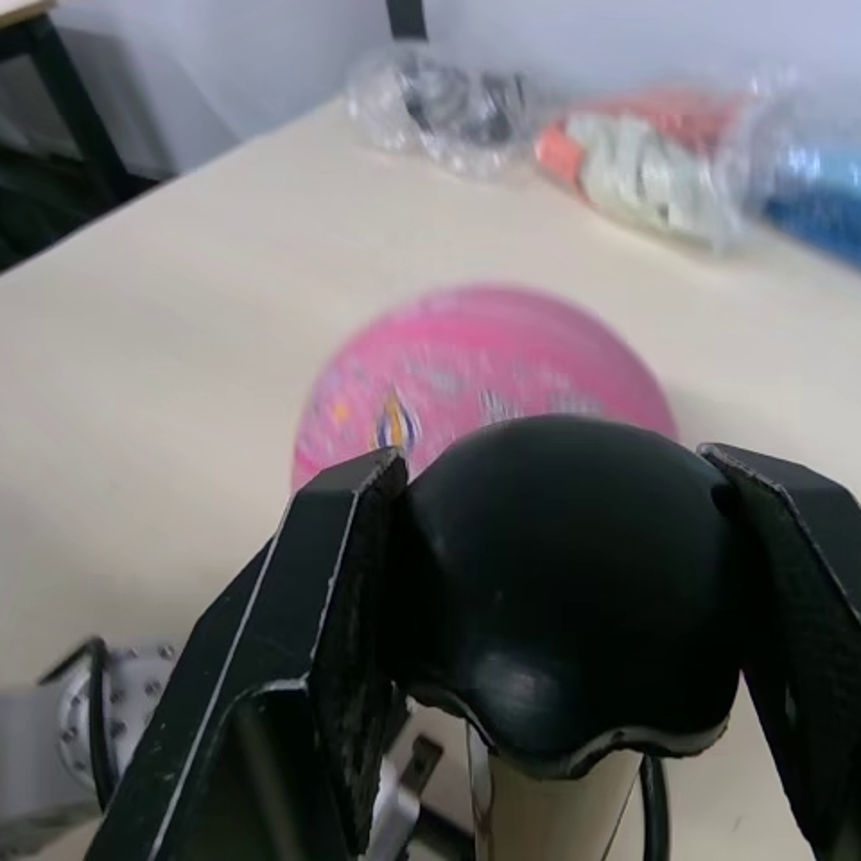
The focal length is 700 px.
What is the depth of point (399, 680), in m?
0.080
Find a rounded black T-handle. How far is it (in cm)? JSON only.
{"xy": [565, 556], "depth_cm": 7.4}
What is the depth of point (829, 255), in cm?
54.9
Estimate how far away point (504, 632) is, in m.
0.071
